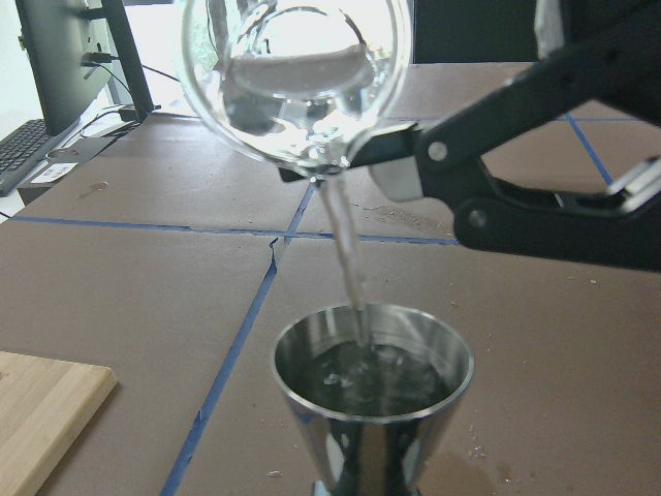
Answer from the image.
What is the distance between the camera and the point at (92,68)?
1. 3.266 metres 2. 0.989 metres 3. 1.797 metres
2.
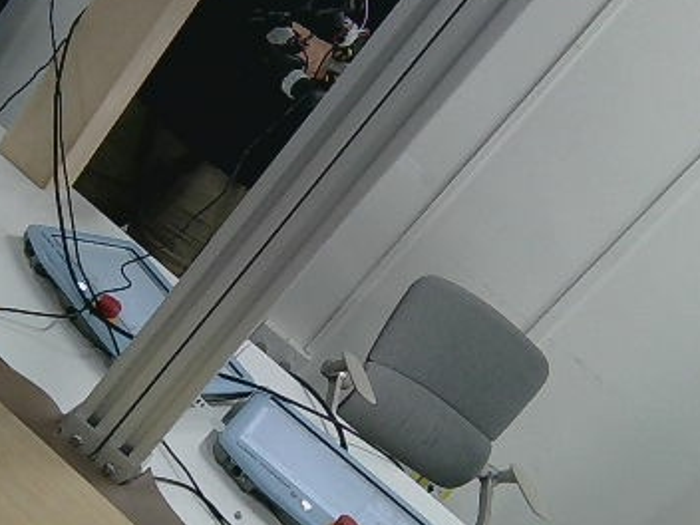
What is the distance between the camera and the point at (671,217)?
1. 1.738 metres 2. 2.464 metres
2.
